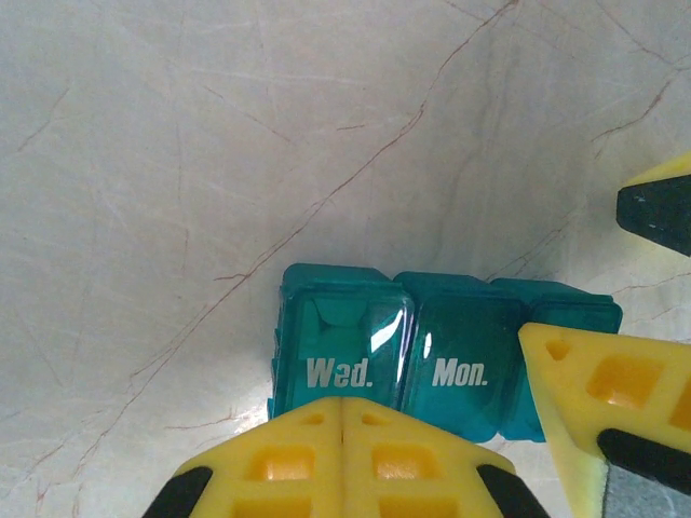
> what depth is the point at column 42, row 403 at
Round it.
Approximately 4 inches.
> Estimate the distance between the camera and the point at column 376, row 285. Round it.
Approximately 4 inches.
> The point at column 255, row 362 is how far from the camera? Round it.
Approximately 4 inches.
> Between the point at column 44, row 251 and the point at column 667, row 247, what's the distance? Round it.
Approximately 6 inches.
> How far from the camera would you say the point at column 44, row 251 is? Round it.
Approximately 4 inches.
